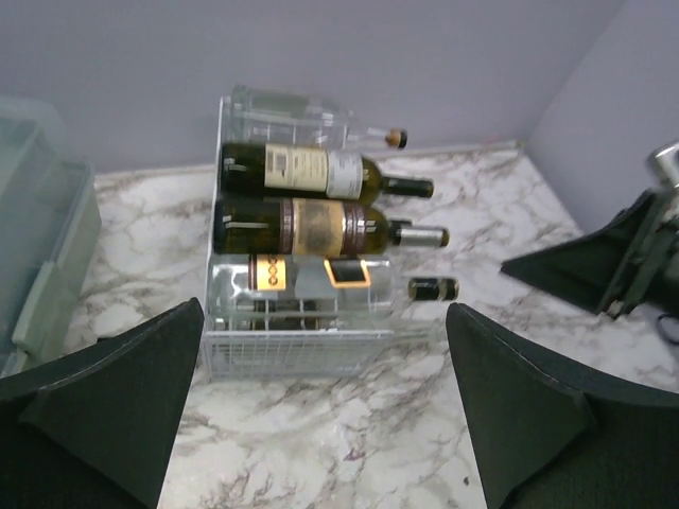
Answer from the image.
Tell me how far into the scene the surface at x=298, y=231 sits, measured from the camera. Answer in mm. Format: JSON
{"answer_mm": 466}

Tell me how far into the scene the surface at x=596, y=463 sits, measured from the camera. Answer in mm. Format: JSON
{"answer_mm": 63}

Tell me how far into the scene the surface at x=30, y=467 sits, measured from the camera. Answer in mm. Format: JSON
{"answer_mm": 69}

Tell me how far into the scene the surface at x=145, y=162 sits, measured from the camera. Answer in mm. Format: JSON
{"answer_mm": 677}

